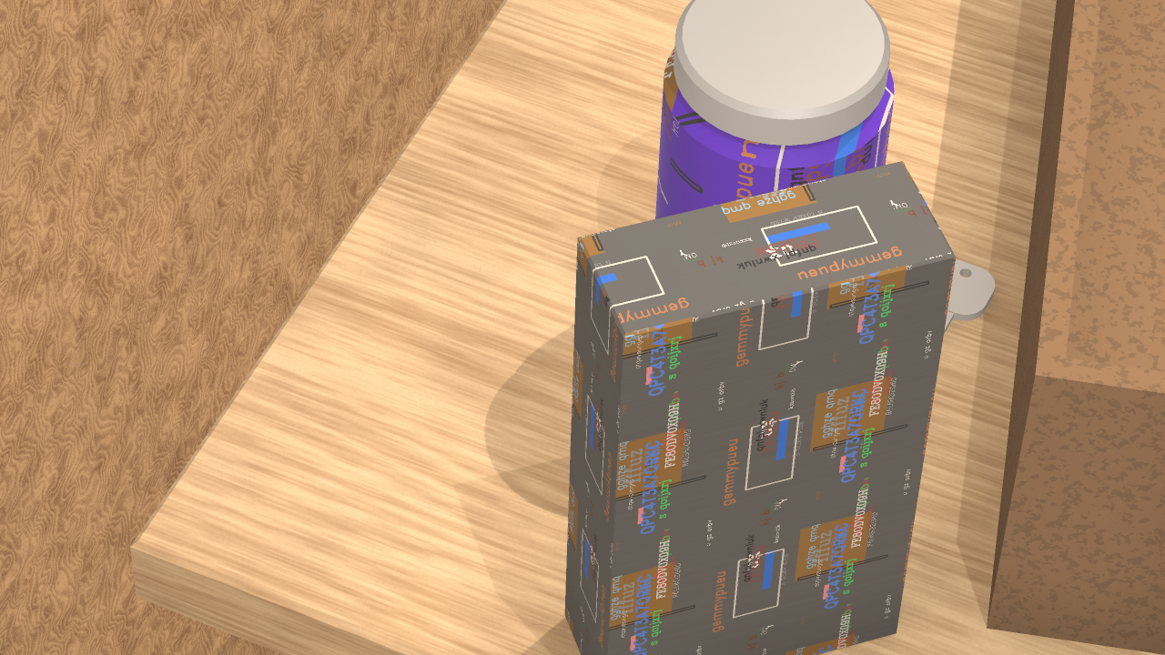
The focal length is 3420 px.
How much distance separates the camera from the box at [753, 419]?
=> 936 mm
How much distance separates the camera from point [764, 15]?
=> 1037 mm
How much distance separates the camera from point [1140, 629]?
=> 1032 mm
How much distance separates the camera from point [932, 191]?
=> 1164 mm
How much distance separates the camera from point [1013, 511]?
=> 1000 mm
